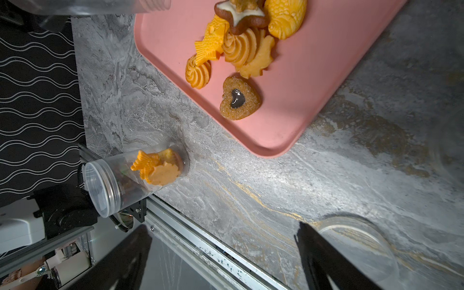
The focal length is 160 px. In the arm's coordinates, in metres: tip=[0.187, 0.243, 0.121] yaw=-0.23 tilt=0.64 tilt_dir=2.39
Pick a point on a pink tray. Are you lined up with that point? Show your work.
Pink tray: at (316, 57)
Going straight down, the gripper lands at: (278, 174)
Offset right in the image ~ 0.030 m
Offset up in the image ~ 0.114 m
Image right, in the arm's axes = (cos(yaw), sin(yaw)) = (cos(-0.23), sin(-0.23)) = (0.974, -0.228)
Image up, in the arm's axes = (-sin(yaw), cos(yaw)) = (0.228, 0.974)
Move = offset right * image right + offset up * image up = 0.030 * (0.974, -0.228) + 0.114 * (0.228, 0.974) = (0.055, 0.104) m
Goal = tip + move = (0.187, 0.243) + (0.055, 0.104) = (0.242, 0.347) m
Distance to move = sqrt(0.055**2 + 0.104**2) = 0.118 m
Lined up (within 0.02 m)? 0.118 >= 0.02, so no
